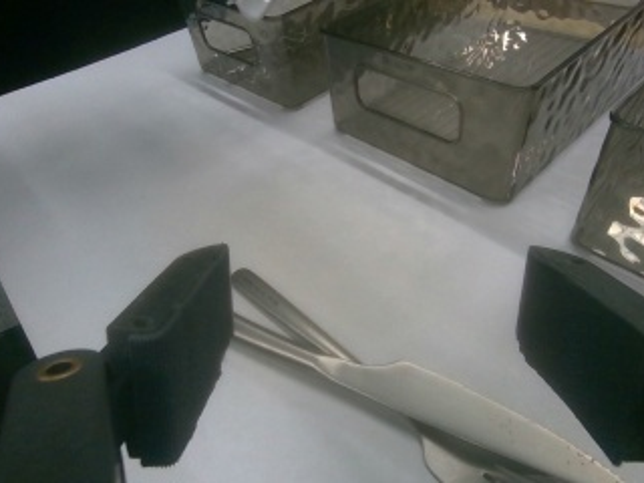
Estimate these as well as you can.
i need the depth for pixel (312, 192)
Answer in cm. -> 29.4 cm.
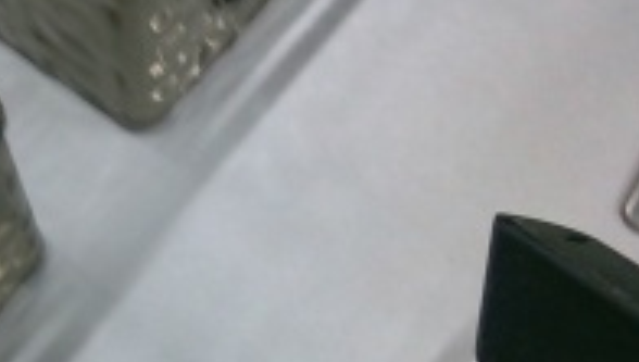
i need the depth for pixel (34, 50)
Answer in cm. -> 21.9 cm.
